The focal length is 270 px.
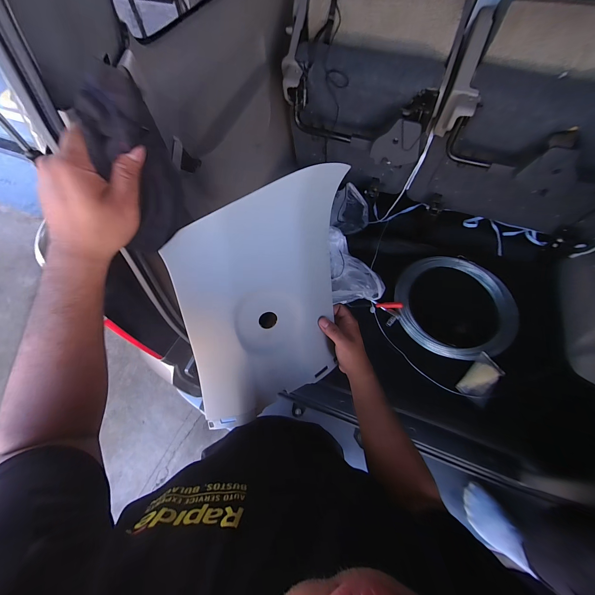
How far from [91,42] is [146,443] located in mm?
1648

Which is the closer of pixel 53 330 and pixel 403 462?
pixel 53 330

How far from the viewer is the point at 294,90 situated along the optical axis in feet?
2.729

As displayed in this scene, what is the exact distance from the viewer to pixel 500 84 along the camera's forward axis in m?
0.724

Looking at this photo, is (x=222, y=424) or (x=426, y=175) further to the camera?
(x=426, y=175)

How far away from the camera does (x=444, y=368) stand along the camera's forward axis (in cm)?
91.4

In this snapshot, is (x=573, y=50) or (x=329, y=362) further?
(x=573, y=50)

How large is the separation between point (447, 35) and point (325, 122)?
377mm

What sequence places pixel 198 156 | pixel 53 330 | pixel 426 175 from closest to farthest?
pixel 53 330 < pixel 198 156 < pixel 426 175

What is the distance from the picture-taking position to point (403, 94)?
0.753 m

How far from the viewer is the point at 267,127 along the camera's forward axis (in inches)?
37.47

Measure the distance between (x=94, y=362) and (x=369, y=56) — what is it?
37.51 inches

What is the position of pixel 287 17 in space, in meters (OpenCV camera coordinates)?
(-0.033, -0.903, 0.869)

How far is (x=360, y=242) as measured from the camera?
1204 millimetres

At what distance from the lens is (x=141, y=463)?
140.4 centimetres

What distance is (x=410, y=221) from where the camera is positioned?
1.165 metres

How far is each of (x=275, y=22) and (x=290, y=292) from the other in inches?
37.40

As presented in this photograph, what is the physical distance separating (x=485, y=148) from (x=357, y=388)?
832 mm

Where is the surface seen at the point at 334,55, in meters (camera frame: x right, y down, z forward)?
(0.104, -0.673, 0.751)

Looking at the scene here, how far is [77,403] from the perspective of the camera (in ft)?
0.989

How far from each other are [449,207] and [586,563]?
1.106 m

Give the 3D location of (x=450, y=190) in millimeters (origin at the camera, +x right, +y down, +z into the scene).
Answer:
(597, -418, 1050)

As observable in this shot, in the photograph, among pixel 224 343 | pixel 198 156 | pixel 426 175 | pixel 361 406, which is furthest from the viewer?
pixel 426 175
